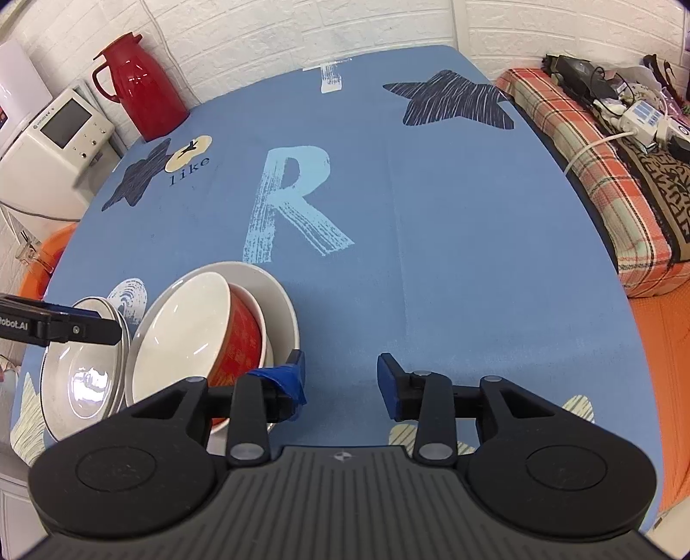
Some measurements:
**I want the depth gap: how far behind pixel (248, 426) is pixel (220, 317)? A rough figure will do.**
9 cm

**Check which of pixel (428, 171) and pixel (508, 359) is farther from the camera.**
Pixel (428, 171)

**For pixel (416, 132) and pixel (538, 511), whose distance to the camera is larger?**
Pixel (416, 132)

